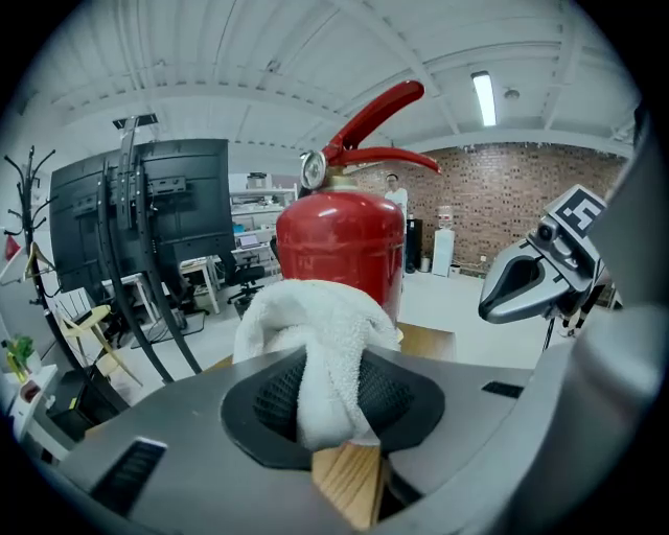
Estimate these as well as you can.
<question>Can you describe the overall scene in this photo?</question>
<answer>A wrist-mounted camera looks out over a bright indoor workspace, with a gripper holding a cloth in front of a red fire extinguisher. A big black screen on a stand is to the left, and part of another robot arm is visible to the right. Desks, shelves and a person are in the background.</answer>
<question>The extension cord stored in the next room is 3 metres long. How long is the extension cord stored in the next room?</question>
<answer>3 metres</answer>
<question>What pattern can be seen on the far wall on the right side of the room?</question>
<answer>A brick pattern</answer>
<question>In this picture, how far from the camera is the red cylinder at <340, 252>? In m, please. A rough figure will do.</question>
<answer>The distance between the lens and the red cylinder at <340, 252> is 0.1 m.</answer>
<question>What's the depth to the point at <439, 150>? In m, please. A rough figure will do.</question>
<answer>The distance between the lens and the point at <439, 150> is 2.4 m.</answer>
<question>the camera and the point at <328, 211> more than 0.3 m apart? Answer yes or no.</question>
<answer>No.</answer>
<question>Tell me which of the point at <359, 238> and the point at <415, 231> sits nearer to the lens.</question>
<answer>Of the point at <359, 238> and the point at <415, 231>, the camera is closer to the point at <359, 238>.</answer>
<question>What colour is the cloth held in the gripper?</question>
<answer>The cloth is white.</answer>
